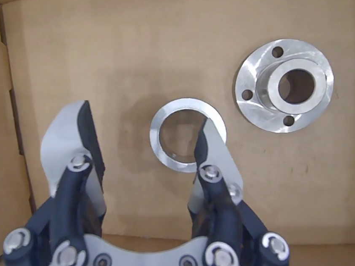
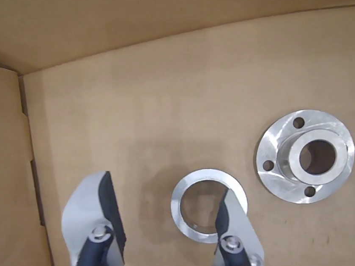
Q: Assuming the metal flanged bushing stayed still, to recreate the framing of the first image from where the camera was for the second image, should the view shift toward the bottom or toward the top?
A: toward the bottom
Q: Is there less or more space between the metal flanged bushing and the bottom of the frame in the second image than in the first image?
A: less
